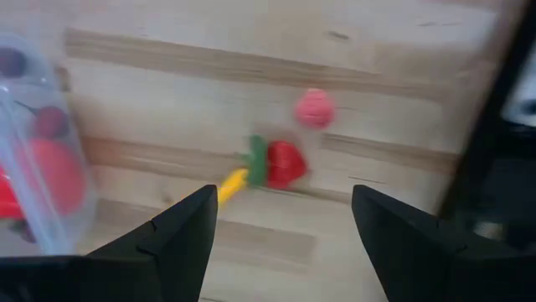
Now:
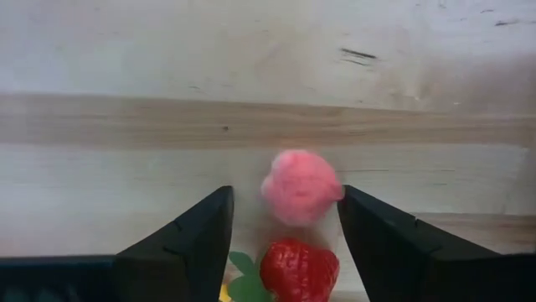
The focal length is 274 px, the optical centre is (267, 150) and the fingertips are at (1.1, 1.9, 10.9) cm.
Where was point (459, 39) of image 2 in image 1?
[399, 31]
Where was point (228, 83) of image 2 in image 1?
[266, 45]
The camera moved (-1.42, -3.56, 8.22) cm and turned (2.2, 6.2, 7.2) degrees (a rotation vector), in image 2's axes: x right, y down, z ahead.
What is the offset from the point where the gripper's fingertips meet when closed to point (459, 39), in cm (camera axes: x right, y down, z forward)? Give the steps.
Match in image 1: (399, 31)
Lens distortion: small
Without the rotation = (399, 31) rotated by (-2.2, -6.2, -7.2) degrees = (348, 35)
Shift in x = 348 − 459 = -111 px
Pixels from centre = 348 − 267 = 81 px
Depth = (focal length × move right − pixels from centre × move ahead) ÷ shift = (274 × (-1.42) − 81 × 8.22) ÷ (-111) = (-389.08 − 665.82) ÷ (-111) = -1054.9 ÷ (-111) = 9.5 cm
Right of the camera = (x − centre x) × depth ÷ focal length = (459 − 267) × 9.5 ÷ 274 = 6.7 cm
Down from the camera = (y − centre y) × depth ÷ focal length = (39 − 150) × 9.5 ÷ 274 = -3.8 cm
From the fingertips = (right, down, depth) − fingertips = (6.7, -3.8, 9.5) − (1.1, 1.9, 10.9) = (5.6, -5.7, -1.4) cm
Would closing now pinch that exact spot? no
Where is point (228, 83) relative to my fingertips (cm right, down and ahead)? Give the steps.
Match in image 1: (266, 45)
Lens distortion: small
Without the rotation = (266, 45) rotated by (-2.2, -6.2, -7.2) degrees = (224, 59)
Shift in y = 59 − 83 = -24 px
Pixels from centre = 59 − 150 = -91 px
Depth = (focal length × move down − pixels from centre × move ahead) ÷ shift = (274 × (-3.56) − (-91) × 8.22) ÷ (-24) = (-975.44 − (-748.02)) ÷ (-24) = -227.42 ÷ (-24) = 9.5 cm
Right of the camera = (x − centre x) × depth ÷ focal length = (228 − 267) × 9.5 ÷ 274 = -1.4 cm
Down from the camera = (y − centre y) × depth ÷ focal length = (83 − 150) × 9.5 ÷ 274 = -2.3 cm
From the fingertips = (right, down, depth) − fingertips = (-1.4, -2.3, 9.5) − (1.1, 1.9, 10.9) = (-2.5, -4.2, -1.4) cm
Would closing now pinch that exact spot? no
